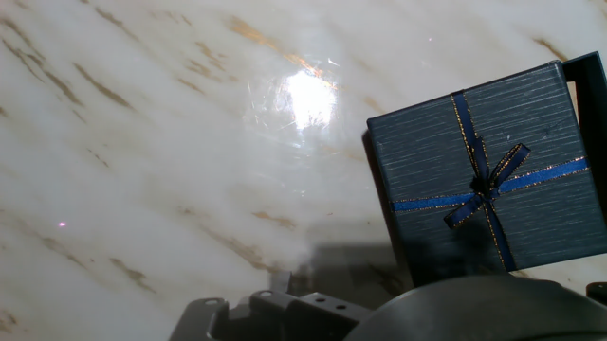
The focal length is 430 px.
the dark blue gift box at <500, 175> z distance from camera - 33.6 cm
